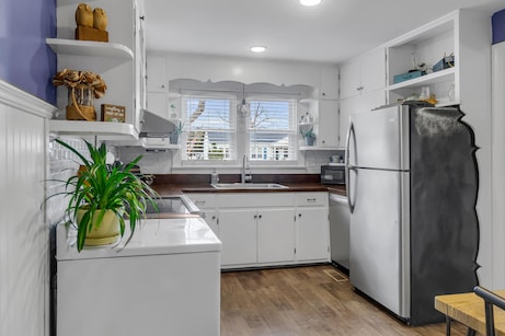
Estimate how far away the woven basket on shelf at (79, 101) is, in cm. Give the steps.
Endpoints: (81, 85), (81, 120)
Actual size ≈ 14.0 cm
Size in pixels = 120 - 85 = 35 px
Focal length ≈ 370 px
Depth = focal length · actual size / size in pixels = 370 · 14.0 / 35 = 148.0 cm
